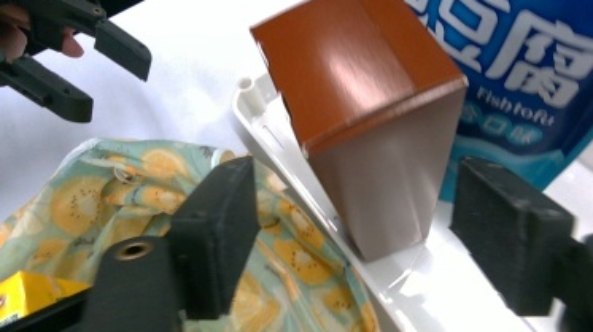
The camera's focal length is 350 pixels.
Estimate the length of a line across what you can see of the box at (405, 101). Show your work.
Physical size ≈ 4.9 cm
Edges: (304, 148), (463, 75)
Size in the image = √((463 - 304)² + (148 - 75)²) = 175 px
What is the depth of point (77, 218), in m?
0.247
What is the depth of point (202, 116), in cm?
34.6
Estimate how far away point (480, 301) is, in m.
0.236
